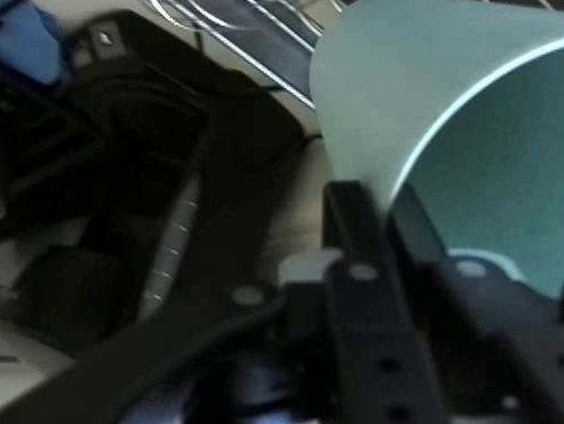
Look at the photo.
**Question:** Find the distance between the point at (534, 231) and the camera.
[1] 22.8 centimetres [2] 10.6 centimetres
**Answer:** 1

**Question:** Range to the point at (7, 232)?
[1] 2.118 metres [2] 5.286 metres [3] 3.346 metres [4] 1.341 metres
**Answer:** 4

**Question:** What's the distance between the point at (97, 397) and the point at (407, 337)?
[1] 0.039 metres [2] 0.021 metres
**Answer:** 1

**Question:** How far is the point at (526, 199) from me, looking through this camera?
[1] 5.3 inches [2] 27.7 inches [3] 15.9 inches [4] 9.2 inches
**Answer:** 4

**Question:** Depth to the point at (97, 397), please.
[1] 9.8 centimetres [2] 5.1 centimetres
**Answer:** 1

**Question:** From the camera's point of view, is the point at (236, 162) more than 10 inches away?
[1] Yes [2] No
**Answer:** 1

